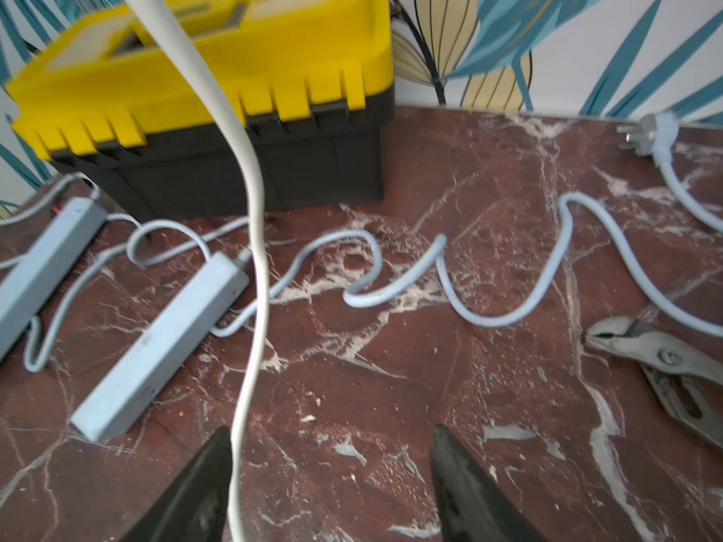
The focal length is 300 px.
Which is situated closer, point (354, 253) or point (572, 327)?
point (572, 327)

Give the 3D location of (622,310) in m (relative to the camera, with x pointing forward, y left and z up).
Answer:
(0.263, -0.203, -0.029)

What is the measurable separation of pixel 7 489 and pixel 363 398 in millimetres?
327

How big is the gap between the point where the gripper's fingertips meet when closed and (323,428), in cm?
16.3

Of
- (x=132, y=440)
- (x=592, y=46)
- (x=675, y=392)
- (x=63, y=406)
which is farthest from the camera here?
(x=592, y=46)

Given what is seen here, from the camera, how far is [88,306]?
0.331 meters

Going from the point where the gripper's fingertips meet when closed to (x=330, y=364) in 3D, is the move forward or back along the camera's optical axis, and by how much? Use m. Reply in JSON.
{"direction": "forward", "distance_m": 0.171}

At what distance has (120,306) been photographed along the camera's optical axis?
326 millimetres

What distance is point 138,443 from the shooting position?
0.820ft

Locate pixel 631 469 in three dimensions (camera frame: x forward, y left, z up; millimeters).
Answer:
(213, -169, -117)

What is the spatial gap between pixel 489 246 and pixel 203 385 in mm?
297

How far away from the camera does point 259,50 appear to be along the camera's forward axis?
0.214m

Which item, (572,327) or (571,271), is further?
(571,271)

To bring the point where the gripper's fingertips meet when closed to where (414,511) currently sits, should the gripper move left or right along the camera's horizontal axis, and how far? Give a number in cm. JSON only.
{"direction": "right", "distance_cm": 4.4}

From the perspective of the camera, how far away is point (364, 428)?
0.239 m

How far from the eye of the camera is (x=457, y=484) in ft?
0.258

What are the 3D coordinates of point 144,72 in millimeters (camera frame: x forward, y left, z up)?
(224, 174, 148)

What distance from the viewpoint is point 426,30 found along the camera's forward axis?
1.299 ft

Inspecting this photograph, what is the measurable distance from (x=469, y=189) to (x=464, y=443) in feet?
0.769

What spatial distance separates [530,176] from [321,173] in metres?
0.222

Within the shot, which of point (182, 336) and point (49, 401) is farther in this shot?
point (49, 401)

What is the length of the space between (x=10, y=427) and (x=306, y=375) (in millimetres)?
307

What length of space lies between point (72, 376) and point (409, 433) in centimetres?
34.3

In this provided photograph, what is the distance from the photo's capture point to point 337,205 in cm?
35.9

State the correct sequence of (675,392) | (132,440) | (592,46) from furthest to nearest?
1. (592,46)
2. (132,440)
3. (675,392)

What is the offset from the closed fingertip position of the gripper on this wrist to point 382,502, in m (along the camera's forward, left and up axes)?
(0.120, -0.024, -0.100)

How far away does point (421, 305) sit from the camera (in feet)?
0.935
